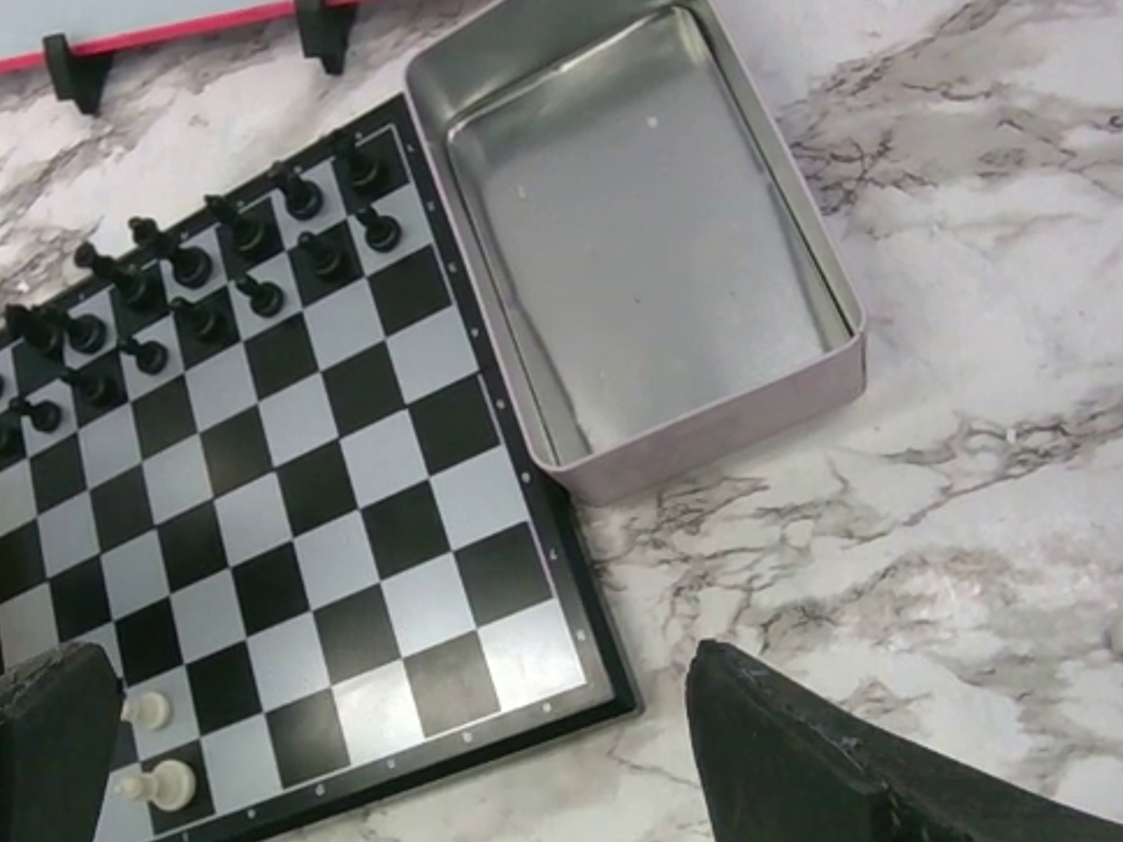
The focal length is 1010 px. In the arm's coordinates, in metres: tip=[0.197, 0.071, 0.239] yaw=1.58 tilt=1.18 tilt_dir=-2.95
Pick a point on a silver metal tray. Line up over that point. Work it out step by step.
Silver metal tray: pixel (669, 302)
Spot straight below the gripper: (688, 752)
Gap right in the image ≈ 0.008 m
Gap up in the image ≈ 0.166 m
Image right, in the arm's axes = (cos(yaw), sin(yaw)) = (cos(1.58), sin(1.58)) = (-0.009, 1.000)
Image up, in the arm's axes = (-sin(yaw), cos(yaw)) = (-1.000, -0.009)
Move = gap right · image right + gap up · image up = 0.008 · (-0.009, 1.000) + 0.166 · (-1.000, -0.009) = (-0.166, 0.007) m
Goal = tip + move = (0.197, 0.071) + (-0.166, 0.007) = (0.031, 0.078) m
Length of the move = √((-0.166)² + 0.007²) = 0.166 m
Lined up to begin with (within 0.02 m)? 0.166 ≥ 0.02, so no
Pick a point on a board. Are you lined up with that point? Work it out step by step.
Board: pixel (286, 527)
Spot straight below the gripper: (688, 752)
Gap right in the image ≈ -0.151 m
Gap up in the image ≈ 0.094 m
Image right, in the arm's axes = (cos(yaw), sin(yaw)) = (cos(1.58), sin(1.58)) = (-0.009, 1.000)
Image up, in the arm's axes = (-sin(yaw), cos(yaw)) = (-1.000, -0.009)
Move = gap right · image right + gap up · image up = -0.151 · (-0.009, 1.000) + 0.094 · (-1.000, -0.009) = (-0.093, -0.152) m
Goal = tip + move = (0.197, 0.071) + (-0.093, -0.152) = (0.104, -0.081) m
Length of the move = √((-0.093)² + (-0.152)²) = 0.178 m
Lined up (within 0.02 m)? 0.178 ≥ 0.02, so no
